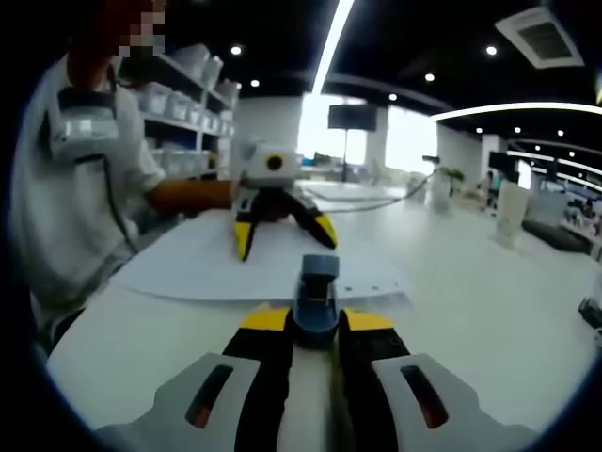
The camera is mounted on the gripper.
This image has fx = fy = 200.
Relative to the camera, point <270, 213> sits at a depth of thirty-three centimetres.
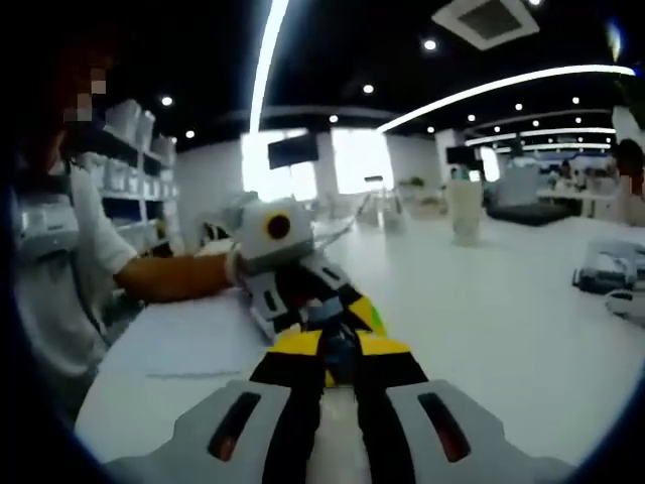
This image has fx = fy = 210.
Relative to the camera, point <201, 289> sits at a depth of twenty-nine centimetres.
